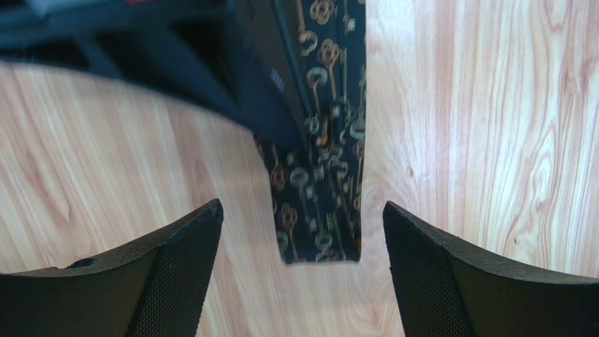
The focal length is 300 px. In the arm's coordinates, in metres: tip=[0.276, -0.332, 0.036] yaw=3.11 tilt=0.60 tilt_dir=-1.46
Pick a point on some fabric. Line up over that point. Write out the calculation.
Fabric: pixel (317, 172)
Where the gripper would land: (304, 201)
Gap right in the picture ≈ 0.006 m
Gap up in the picture ≈ 0.016 m
Picture right, in the arm's axes = (cos(yaw), sin(yaw)) = (cos(3.11), sin(3.11)) = (-1.000, 0.032)
Picture up, in the arm's axes = (-sin(yaw), cos(yaw)) = (-0.032, -1.000)
Move = gap right * picture right + gap up * picture up = 0.006 * (-1.000, 0.032) + 0.016 * (-0.032, -1.000) = (-0.007, -0.016) m
Goal = tip + move = (0.276, -0.332) + (-0.007, -0.016) = (0.269, -0.348) m
Length of the move = sqrt((-0.007)^2 + (-0.016)^2) = 0.017 m
Lined up to begin with (within 0.02 m)? 0.017 < 0.02, so yes
